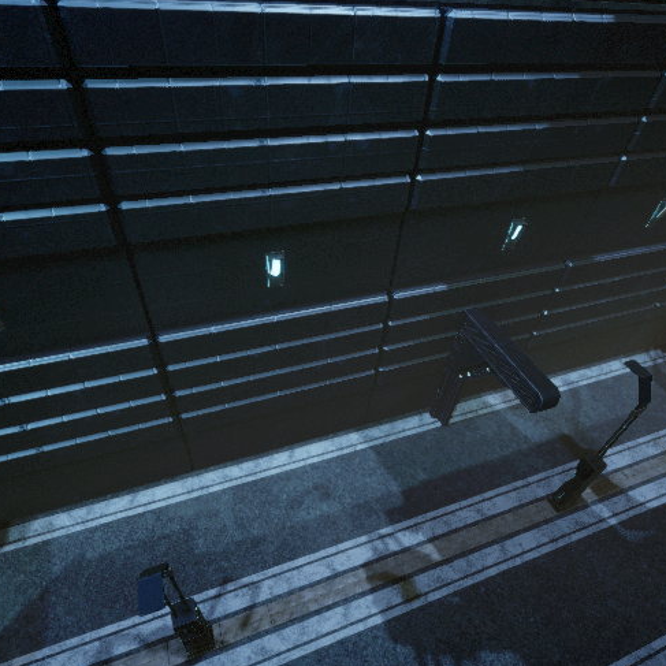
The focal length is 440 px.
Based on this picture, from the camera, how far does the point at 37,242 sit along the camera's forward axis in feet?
25.3

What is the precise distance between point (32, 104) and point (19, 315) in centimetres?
405

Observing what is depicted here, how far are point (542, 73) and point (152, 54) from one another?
7419 mm

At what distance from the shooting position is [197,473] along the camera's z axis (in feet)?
45.5

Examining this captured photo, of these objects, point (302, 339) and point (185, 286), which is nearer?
point (185, 286)

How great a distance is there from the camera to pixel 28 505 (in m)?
12.2

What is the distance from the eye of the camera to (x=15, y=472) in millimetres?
10929

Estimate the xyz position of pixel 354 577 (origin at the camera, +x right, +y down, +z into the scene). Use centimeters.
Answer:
(60, 677, 1175)

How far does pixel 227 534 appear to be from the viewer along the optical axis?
12.5 m

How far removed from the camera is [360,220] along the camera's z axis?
10.0 metres

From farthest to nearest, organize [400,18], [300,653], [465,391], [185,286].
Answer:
[465,391] → [300,653] → [185,286] → [400,18]

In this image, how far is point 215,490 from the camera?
1347 centimetres

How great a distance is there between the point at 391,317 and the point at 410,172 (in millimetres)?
3928

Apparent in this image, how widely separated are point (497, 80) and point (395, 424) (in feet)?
35.8

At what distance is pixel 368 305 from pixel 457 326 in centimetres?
351

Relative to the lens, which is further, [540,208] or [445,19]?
[540,208]

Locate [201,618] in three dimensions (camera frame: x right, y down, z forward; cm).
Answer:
(-291, 634, 940)

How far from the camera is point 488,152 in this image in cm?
980

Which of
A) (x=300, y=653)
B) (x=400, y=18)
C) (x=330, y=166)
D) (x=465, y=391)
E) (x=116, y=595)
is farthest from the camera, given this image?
(x=465, y=391)

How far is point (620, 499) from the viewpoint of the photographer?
14.1 meters

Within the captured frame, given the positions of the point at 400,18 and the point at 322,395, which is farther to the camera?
the point at 322,395

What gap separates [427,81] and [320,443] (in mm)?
11019

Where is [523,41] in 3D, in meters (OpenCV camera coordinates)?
(3.58, -5.45, 8.49)
